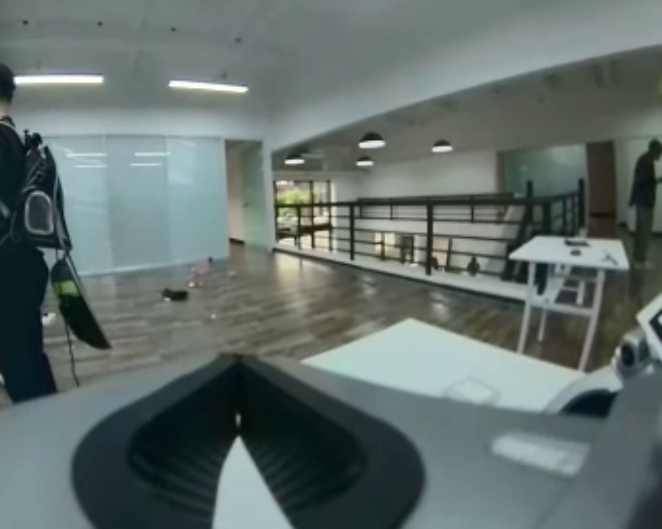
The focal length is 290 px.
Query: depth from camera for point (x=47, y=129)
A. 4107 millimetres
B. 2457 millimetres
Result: B. 2457 millimetres
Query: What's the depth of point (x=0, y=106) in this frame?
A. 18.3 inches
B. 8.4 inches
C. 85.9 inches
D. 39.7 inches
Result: A. 18.3 inches
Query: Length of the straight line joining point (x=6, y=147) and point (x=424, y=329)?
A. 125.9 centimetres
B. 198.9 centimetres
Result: A. 125.9 centimetres
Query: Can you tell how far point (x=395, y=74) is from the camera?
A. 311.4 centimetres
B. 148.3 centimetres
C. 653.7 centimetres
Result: A. 311.4 centimetres
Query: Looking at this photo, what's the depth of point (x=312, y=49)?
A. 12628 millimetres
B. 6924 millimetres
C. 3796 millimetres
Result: C. 3796 millimetres
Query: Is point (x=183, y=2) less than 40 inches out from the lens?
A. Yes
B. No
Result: B. No
